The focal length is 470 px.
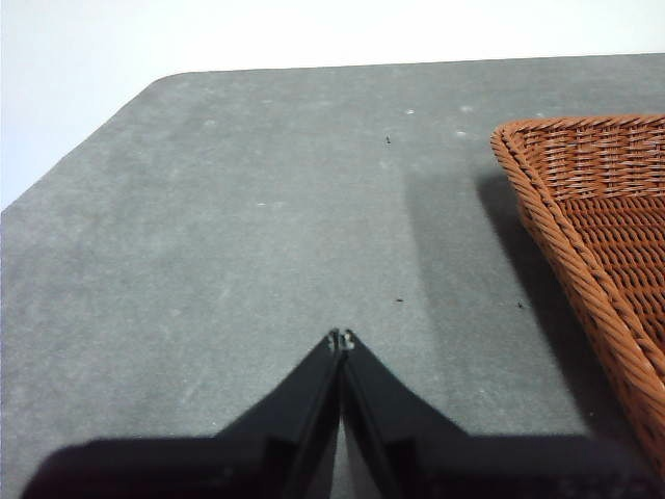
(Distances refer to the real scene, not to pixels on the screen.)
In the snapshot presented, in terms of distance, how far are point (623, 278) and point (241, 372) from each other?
237 mm

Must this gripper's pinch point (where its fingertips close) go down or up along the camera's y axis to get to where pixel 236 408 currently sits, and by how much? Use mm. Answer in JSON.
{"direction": "down", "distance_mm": 54}

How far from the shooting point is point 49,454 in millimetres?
227

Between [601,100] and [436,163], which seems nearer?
[436,163]

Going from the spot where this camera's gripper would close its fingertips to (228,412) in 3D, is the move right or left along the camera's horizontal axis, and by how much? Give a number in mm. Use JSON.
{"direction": "left", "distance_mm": 57}

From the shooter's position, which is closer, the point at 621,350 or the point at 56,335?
the point at 621,350

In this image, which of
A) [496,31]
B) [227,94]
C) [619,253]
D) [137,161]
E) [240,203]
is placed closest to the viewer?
[619,253]

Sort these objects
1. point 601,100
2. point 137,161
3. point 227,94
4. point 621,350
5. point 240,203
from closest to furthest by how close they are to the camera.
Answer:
1. point 621,350
2. point 240,203
3. point 137,161
4. point 601,100
5. point 227,94

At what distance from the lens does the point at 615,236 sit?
32.7 centimetres

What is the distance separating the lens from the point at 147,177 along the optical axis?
18.00 inches

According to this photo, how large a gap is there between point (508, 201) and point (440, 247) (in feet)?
0.293

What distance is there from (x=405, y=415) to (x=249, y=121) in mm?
526

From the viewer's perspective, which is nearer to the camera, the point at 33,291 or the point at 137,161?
the point at 33,291

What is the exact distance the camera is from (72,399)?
0.827 ft

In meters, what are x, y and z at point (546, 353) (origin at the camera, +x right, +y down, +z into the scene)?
(0.113, 0.057, 0.261)

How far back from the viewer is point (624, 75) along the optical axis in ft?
2.061

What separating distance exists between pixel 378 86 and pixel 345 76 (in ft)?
0.226

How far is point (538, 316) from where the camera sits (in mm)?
284

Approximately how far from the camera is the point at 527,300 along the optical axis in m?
0.295

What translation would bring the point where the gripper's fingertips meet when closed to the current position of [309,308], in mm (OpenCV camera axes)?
(-20, 10, 167)

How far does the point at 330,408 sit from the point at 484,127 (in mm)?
468

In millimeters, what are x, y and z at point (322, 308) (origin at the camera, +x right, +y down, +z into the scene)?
(-11, 37, 299)

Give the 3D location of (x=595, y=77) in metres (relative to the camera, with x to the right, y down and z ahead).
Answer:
(0.337, -0.229, 0.627)

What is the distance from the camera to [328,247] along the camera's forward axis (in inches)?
13.82

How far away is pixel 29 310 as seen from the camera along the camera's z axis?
31.0 centimetres

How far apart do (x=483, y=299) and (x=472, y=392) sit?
7.3cm

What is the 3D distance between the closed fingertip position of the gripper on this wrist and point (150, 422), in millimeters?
155
